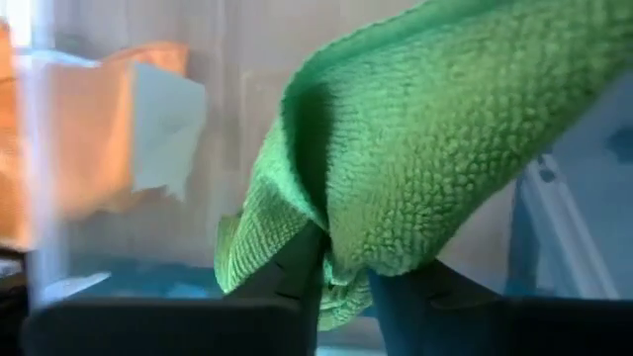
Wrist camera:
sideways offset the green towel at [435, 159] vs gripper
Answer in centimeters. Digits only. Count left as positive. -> -1.5
